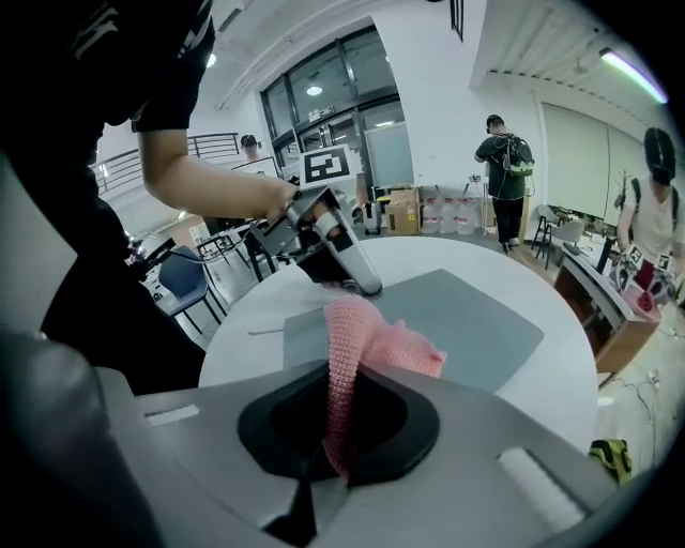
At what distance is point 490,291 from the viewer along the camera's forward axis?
0.539ft

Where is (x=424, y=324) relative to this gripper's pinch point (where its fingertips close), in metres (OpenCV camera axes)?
(0.083, -0.011, 0.031)

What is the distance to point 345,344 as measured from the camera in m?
0.092

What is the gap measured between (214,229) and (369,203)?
2344 millimetres

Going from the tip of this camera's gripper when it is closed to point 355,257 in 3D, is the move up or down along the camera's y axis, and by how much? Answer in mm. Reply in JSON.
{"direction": "up", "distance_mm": 77}

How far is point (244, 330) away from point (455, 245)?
1.360 ft

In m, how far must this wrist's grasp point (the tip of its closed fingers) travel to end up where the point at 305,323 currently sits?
0.069

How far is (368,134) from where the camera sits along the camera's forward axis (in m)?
2.731

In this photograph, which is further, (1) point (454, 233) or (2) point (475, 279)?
(1) point (454, 233)

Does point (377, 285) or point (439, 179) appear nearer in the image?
point (377, 285)

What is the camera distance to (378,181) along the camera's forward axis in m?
3.214

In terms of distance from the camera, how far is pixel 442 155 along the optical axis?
82.82 inches

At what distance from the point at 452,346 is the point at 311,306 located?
16.4 centimetres

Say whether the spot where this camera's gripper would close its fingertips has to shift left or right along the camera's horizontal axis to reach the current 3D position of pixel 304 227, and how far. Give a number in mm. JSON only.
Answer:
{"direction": "left", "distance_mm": 40}

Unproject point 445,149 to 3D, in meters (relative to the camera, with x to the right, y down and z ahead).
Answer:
(1.765, -2.206, 2.017)

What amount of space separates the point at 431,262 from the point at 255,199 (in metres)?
0.292

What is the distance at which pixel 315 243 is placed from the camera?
0.220m

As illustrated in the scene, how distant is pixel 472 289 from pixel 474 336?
7.4 cm

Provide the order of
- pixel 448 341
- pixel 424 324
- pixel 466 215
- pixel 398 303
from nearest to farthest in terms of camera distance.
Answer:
pixel 448 341
pixel 424 324
pixel 398 303
pixel 466 215

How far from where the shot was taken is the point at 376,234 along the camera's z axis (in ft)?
9.469

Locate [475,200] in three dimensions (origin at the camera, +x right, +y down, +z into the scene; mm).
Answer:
(2126, -1248, 1979)

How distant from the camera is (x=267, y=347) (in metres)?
0.158

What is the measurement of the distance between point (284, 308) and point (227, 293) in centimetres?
247.5

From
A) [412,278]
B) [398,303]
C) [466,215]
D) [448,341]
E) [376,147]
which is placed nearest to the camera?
[448,341]

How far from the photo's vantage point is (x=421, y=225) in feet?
8.376

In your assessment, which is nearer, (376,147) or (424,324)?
(424,324)

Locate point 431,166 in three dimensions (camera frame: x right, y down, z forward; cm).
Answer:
(159.1, -199.3, 229.4)
